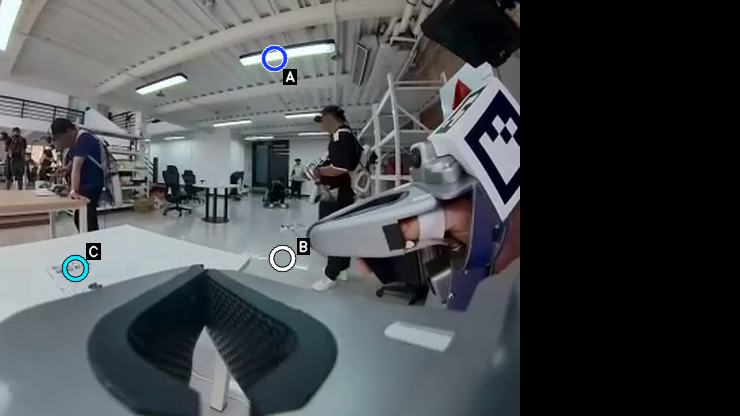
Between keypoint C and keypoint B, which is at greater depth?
keypoint B
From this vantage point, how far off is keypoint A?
about 2.20 m
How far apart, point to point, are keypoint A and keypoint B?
about 2.48 m
